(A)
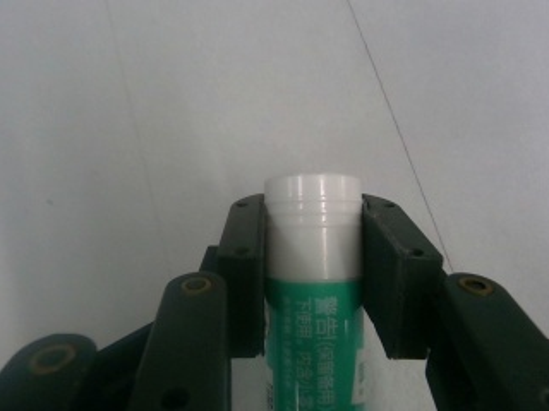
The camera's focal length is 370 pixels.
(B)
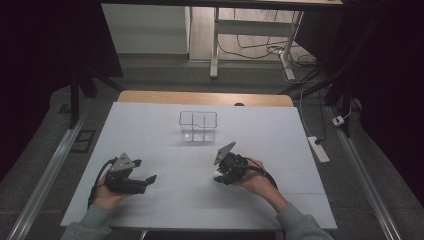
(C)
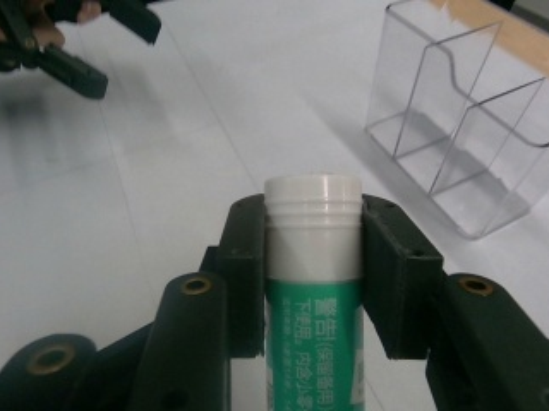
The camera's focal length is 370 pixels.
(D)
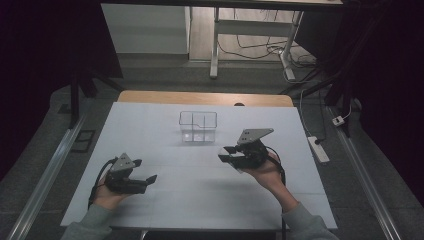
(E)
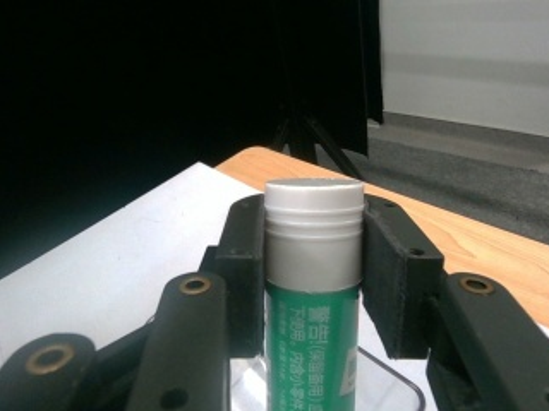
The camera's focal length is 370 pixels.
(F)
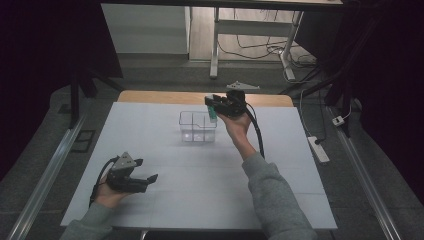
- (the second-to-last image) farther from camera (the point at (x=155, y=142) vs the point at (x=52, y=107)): The point at (x=155, y=142).
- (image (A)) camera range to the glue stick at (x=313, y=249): 75 mm.
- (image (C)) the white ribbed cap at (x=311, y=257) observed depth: 77 mm.
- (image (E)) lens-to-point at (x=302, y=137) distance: 1467 mm.
